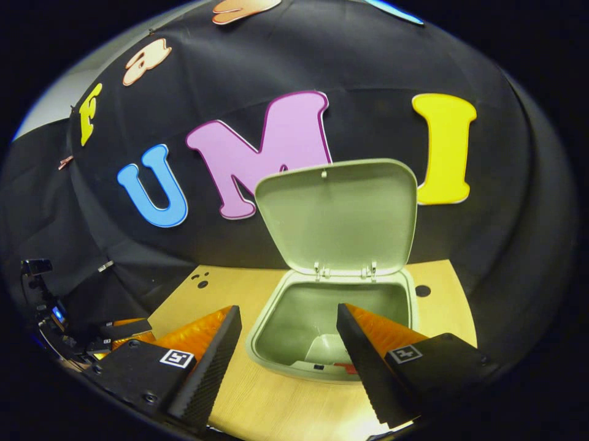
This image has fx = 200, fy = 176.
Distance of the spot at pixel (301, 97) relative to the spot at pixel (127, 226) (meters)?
The real-world distance between the spot at pixel (127, 226) and the spot at pixel (301, 97) is approximately 0.893 m.
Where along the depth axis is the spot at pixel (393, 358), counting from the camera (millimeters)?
The camera is separated from the spot at pixel (393, 358) by 60 mm.
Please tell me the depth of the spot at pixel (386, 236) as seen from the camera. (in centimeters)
Seen from the camera, the spot at pixel (386, 236) lies at a depth of 23.4 cm.
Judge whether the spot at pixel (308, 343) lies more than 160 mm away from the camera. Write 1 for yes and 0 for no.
1
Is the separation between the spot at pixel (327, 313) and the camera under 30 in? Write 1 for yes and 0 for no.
1
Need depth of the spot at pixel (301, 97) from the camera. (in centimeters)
From the lens, the spot at pixel (301, 97) is about 33.2 cm away.
